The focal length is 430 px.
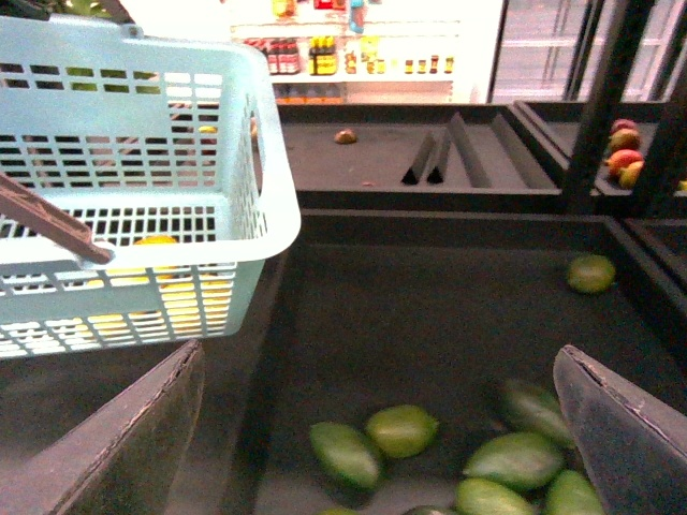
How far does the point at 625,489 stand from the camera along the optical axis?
79mm

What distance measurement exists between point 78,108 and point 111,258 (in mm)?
293

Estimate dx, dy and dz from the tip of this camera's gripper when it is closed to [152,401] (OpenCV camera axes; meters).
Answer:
(-0.042, 0.003, -0.024)

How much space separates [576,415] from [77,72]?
508 millimetres

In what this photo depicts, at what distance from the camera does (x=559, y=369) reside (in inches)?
3.90

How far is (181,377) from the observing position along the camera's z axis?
3.38 inches

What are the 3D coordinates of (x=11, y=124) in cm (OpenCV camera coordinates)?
(-34.5, -14.3, 43.9)

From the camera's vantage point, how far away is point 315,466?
483 millimetres

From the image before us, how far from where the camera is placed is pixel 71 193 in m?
0.51

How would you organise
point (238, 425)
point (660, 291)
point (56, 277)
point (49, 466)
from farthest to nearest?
point (660, 291)
point (238, 425)
point (56, 277)
point (49, 466)

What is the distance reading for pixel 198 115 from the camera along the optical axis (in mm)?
477

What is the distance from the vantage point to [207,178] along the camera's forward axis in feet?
1.76

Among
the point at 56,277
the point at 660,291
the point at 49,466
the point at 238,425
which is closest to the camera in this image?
the point at 49,466

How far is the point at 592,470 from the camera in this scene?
8.7 centimetres

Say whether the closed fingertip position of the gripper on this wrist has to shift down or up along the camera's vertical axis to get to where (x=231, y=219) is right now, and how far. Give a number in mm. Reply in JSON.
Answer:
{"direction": "up", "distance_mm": 74}

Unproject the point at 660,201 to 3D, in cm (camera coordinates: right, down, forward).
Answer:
(61.7, -12.0, 82.5)

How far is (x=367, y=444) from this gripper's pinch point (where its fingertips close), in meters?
0.41

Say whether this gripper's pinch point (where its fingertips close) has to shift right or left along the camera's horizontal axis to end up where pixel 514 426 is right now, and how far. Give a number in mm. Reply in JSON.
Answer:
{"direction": "right", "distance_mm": 199}

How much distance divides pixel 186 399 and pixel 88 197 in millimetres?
521

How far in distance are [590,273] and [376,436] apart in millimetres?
516

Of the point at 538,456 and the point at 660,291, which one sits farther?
the point at 660,291

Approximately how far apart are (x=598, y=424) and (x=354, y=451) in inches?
16.16

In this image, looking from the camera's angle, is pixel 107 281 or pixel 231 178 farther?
pixel 231 178

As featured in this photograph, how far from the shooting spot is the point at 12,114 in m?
0.43

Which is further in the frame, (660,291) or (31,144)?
(660,291)

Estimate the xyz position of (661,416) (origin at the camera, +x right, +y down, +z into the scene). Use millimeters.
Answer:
(56, 27, 75)
